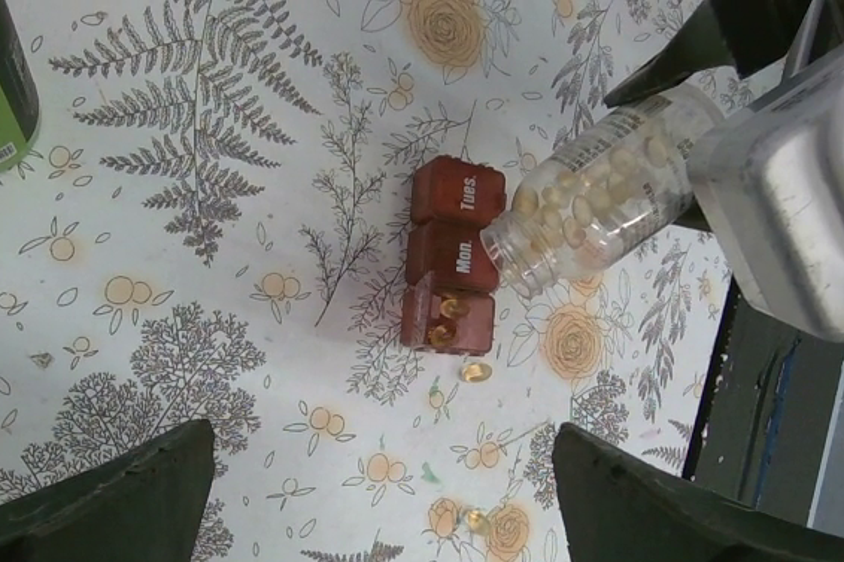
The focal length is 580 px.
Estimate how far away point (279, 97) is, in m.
0.246
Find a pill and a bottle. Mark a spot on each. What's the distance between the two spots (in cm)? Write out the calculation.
Pill: at (525, 199), depth ≈ 22.8 cm
Bottle: at (615, 185), depth ≈ 21.4 cm
Offset in the image plane ≈ 3.0 cm
Depth offset = 22.8 − 21.4 = 1.4 cm
Distance = √(offset in the image plane² + depth offset²) = √(3.0² + 1.4²) = 3.3 cm
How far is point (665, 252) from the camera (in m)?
0.343
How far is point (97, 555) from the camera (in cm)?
9.1
